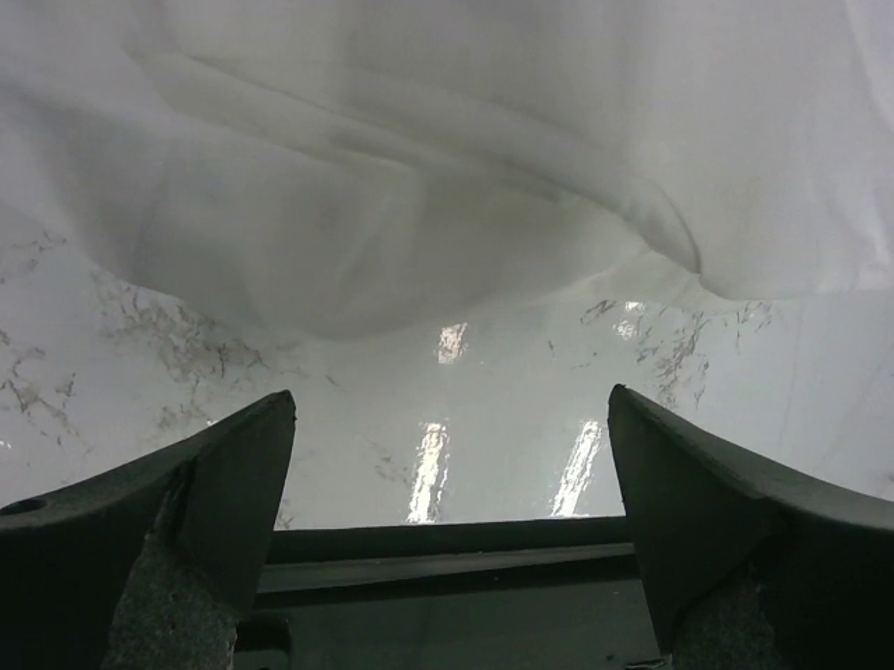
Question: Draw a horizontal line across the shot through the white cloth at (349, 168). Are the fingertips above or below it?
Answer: below

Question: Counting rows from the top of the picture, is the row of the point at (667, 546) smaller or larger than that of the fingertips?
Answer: larger

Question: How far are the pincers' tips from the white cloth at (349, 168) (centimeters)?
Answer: ~6.8 cm

